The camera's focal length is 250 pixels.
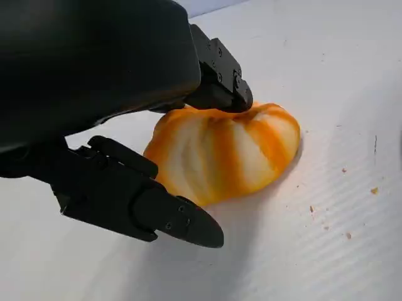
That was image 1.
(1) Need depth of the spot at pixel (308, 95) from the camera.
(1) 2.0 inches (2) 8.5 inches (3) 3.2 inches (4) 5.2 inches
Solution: 2
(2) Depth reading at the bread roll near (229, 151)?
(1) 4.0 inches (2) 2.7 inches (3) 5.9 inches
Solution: 3
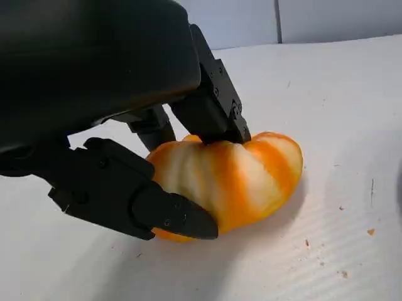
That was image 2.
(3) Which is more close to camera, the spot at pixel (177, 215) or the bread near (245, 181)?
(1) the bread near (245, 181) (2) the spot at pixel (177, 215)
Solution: 2
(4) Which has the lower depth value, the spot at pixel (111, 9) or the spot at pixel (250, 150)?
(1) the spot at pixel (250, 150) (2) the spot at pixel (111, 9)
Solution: 2
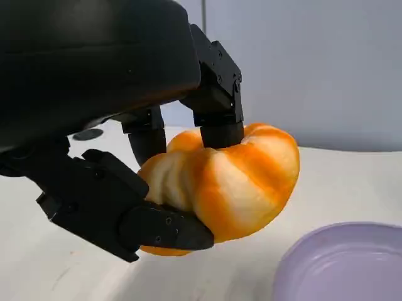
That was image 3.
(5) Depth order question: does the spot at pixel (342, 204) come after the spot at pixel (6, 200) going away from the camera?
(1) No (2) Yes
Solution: 1
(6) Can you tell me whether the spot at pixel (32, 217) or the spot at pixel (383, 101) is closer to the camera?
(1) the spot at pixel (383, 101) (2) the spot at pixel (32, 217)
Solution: 2
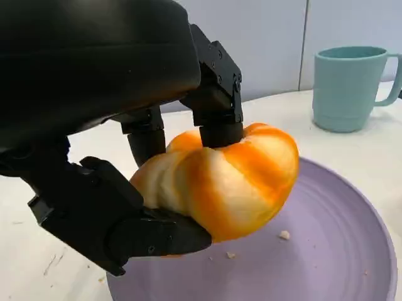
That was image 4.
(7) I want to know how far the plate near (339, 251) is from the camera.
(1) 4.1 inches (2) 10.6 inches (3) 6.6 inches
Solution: 3
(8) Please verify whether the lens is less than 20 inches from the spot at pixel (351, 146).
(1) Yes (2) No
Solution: 1
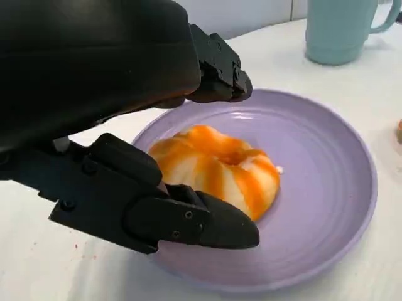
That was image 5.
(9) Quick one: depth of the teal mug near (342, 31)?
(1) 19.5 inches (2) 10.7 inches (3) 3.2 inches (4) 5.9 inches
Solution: 2
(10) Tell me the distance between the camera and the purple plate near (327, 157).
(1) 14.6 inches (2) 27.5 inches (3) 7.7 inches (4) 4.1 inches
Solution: 3
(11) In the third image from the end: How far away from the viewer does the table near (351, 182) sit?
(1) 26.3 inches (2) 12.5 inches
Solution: 2
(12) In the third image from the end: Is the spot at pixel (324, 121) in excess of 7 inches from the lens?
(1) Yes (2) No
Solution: 1
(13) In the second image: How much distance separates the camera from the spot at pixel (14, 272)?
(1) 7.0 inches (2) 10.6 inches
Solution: 1
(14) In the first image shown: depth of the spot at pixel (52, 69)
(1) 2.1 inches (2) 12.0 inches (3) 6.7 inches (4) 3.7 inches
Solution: 1
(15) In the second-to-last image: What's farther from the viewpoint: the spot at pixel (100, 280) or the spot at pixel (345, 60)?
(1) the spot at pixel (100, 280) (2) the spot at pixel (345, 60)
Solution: 2
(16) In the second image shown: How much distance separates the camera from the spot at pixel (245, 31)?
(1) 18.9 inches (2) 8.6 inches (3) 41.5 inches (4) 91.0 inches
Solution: 1
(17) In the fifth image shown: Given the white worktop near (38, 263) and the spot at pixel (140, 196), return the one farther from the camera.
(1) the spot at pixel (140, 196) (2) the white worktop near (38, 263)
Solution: 2
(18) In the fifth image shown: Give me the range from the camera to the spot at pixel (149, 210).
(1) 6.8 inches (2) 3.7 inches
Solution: 2
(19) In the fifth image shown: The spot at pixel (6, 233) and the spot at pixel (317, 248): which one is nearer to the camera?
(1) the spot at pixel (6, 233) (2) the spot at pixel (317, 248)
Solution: 2
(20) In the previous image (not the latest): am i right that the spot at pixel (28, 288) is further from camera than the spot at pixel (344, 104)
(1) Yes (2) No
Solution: 2
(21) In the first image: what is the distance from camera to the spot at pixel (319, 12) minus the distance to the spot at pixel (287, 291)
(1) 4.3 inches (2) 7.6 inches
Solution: 2
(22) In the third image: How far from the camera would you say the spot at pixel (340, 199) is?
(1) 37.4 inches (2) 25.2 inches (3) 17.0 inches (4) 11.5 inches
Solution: 4
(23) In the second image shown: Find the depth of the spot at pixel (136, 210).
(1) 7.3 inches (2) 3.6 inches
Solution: 2
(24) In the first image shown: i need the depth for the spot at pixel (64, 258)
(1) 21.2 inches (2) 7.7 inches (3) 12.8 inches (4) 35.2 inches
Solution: 2
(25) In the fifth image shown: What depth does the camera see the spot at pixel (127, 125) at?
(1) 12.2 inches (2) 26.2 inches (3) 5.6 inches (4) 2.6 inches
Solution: 1
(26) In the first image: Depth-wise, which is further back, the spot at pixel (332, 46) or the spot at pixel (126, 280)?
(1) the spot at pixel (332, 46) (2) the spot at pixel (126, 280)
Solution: 1
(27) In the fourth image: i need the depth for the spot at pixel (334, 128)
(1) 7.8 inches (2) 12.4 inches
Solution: 2
